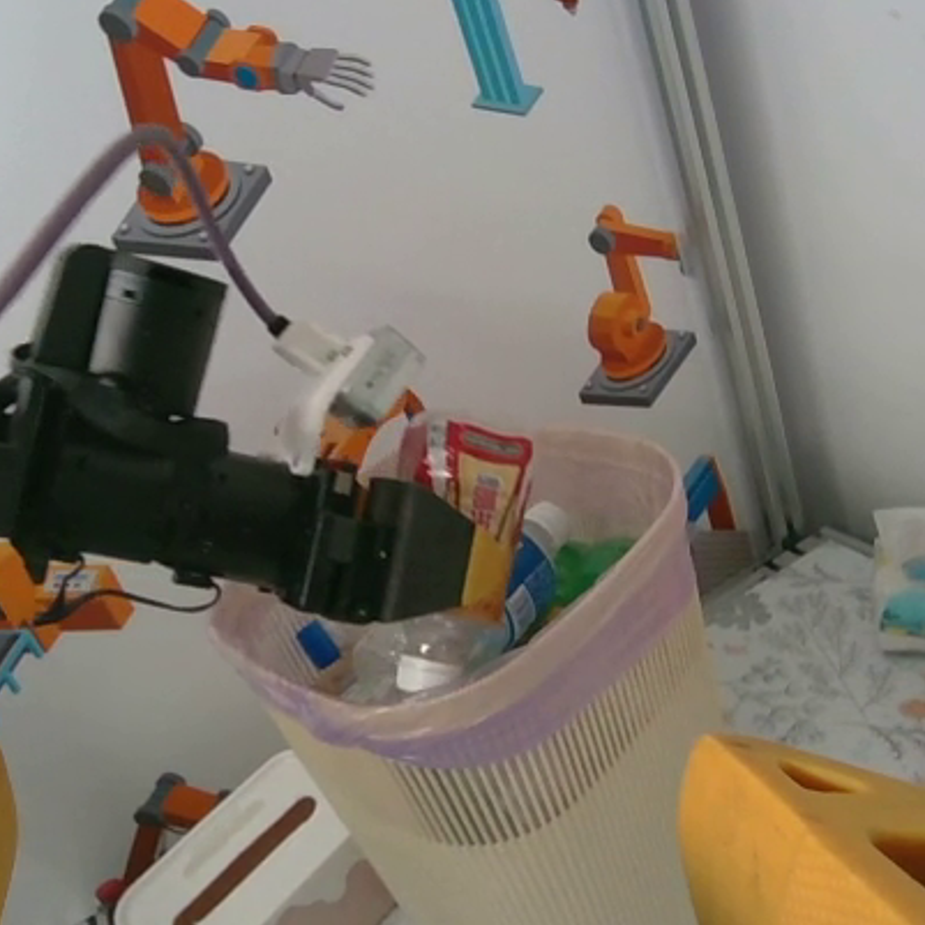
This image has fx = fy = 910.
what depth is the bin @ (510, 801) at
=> It's about 0.432 metres away.
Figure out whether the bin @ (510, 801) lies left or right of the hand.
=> Looks like right.
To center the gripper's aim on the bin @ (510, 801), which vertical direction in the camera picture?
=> Down, as the camera sees it.
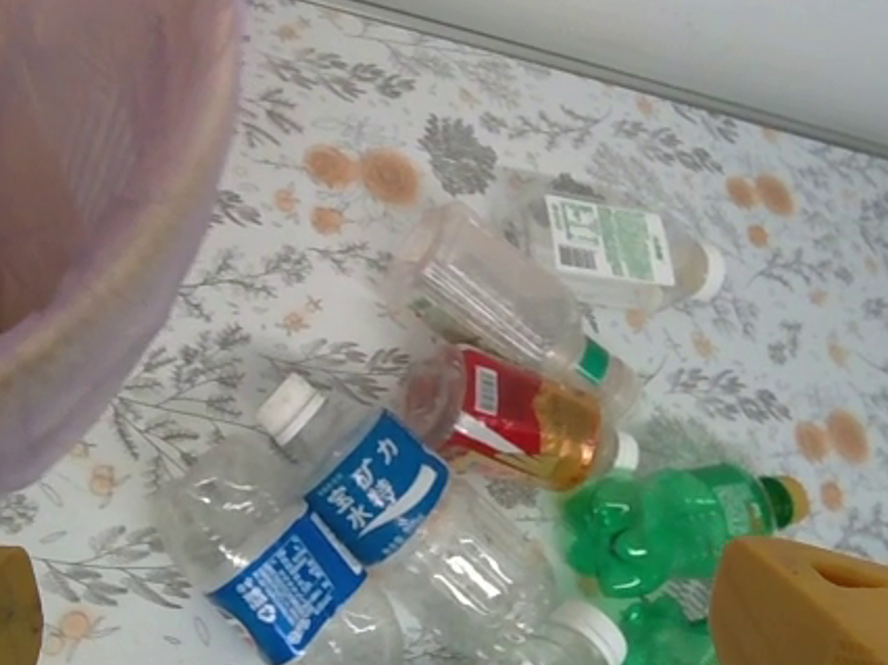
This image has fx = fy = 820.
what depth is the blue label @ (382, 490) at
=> It's about 0.367 metres away.
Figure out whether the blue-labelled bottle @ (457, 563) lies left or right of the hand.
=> Looks like right.
